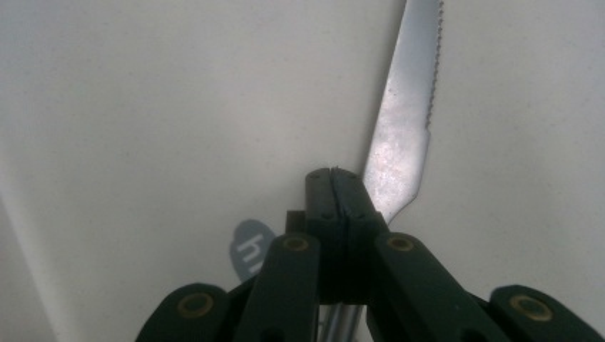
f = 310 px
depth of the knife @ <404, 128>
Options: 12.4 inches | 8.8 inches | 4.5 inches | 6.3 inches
4.5 inches
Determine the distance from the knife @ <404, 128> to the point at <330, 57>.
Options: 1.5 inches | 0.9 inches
1.5 inches
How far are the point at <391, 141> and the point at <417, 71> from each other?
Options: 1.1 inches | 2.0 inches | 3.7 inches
1.1 inches
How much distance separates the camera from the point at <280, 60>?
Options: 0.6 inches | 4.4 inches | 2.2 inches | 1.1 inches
4.4 inches
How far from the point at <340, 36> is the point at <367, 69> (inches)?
0.6 inches.
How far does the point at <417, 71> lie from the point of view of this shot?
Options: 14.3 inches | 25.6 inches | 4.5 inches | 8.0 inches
4.5 inches
